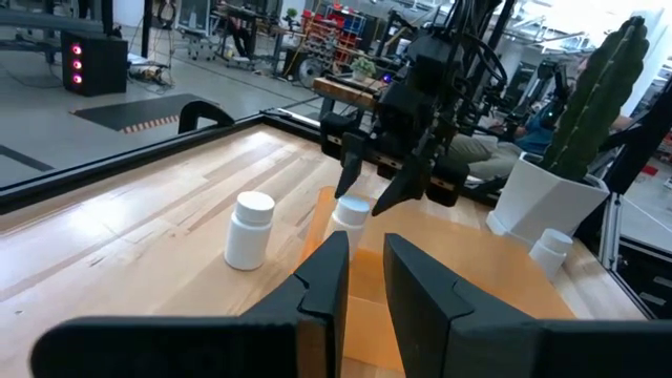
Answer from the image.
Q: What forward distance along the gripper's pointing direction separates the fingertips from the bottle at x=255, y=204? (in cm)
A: approx. 19.7 cm
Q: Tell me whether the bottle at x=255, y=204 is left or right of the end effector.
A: left
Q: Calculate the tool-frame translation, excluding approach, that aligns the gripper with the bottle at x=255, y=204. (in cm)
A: 8.8 cm to the left, 6.3 cm down
